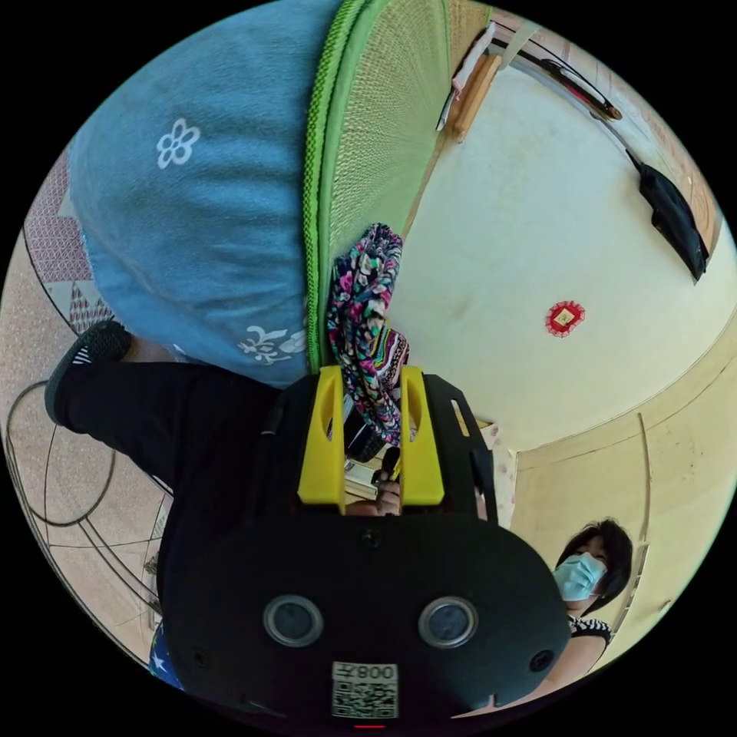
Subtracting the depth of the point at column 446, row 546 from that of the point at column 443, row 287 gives 93 centimeters.
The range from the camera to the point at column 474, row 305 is 100 centimeters.
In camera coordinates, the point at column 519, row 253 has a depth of 70 centimeters.
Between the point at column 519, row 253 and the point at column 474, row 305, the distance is 35 centimeters.
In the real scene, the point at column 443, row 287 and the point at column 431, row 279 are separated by 7 centimeters, point to point.
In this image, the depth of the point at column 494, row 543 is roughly 4 centimeters.
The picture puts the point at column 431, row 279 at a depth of 95 centimeters.
